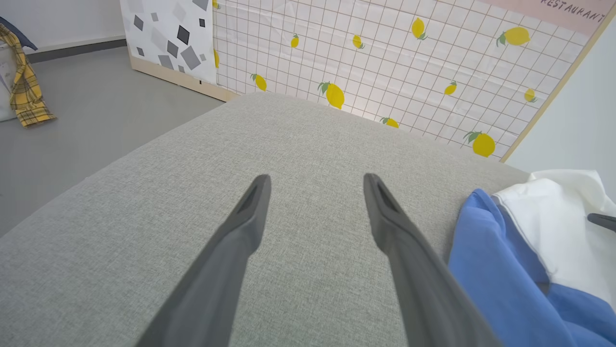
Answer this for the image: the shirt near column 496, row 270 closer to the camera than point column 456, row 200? Yes
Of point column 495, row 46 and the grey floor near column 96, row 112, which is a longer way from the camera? The grey floor near column 96, row 112
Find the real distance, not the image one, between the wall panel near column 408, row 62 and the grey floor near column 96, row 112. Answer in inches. Around 47.6in
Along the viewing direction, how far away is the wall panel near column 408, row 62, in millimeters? Around 803mm
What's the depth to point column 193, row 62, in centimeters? Around 108.1cm
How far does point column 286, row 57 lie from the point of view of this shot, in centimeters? Around 93.0cm
